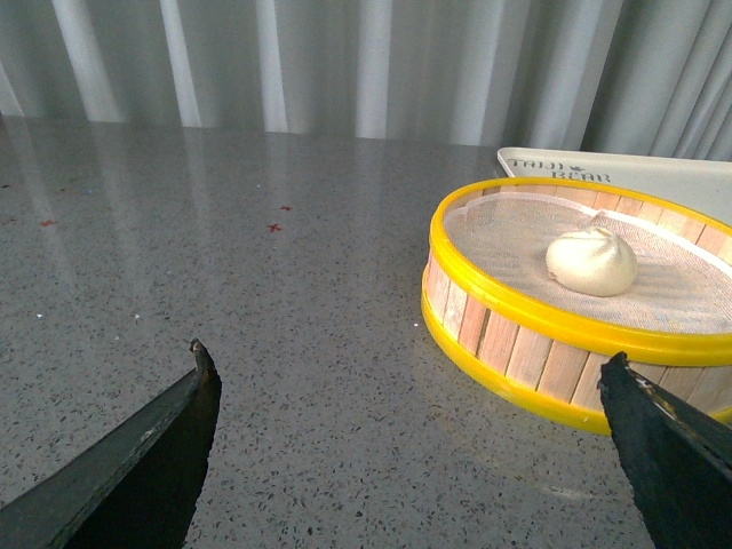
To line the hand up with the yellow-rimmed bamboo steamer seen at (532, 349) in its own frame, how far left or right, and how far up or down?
right: 3.1in, down: 3.1in
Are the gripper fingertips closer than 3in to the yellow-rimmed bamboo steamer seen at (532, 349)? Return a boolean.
false
